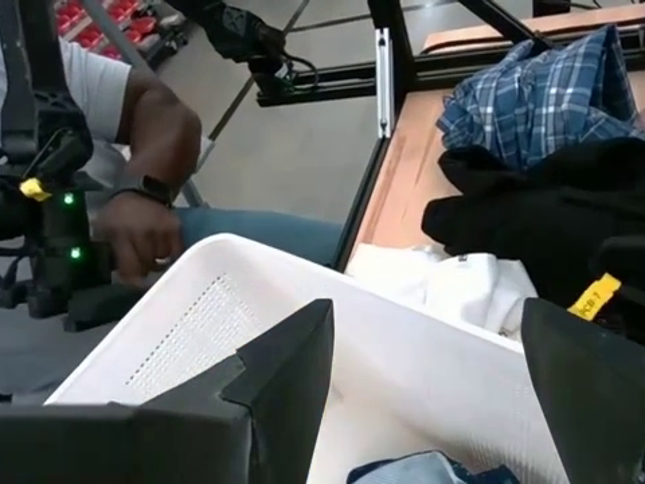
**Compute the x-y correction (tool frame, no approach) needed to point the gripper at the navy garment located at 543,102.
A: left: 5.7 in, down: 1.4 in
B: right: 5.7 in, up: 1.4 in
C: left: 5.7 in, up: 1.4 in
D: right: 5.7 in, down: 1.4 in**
B: right: 5.7 in, up: 1.4 in

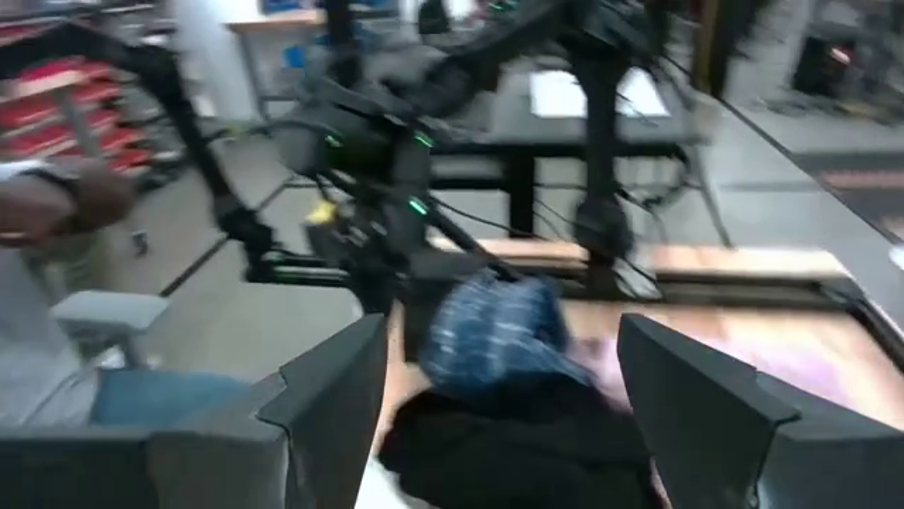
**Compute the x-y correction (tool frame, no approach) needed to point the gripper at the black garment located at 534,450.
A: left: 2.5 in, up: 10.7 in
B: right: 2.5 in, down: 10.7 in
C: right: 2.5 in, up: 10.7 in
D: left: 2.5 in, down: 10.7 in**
B: right: 2.5 in, down: 10.7 in

